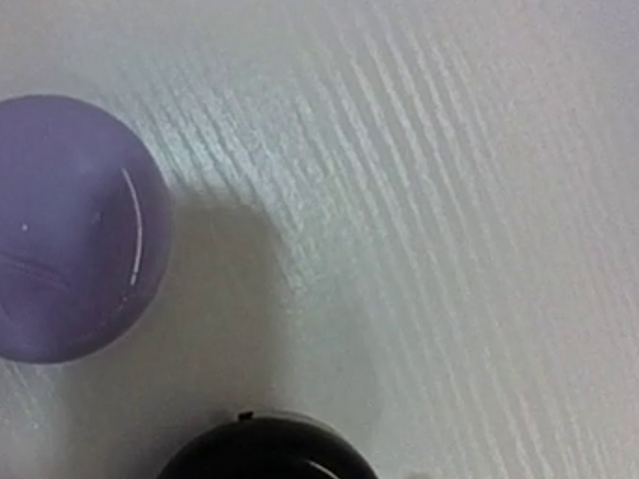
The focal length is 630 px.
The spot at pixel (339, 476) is 1.9 centimetres above the work surface.
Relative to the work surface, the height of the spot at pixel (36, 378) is 0.0 centimetres.
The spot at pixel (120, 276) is 1.6 centimetres above the work surface.
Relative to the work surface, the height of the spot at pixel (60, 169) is 1.8 centimetres.
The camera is 12.7 centimetres above the work surface.
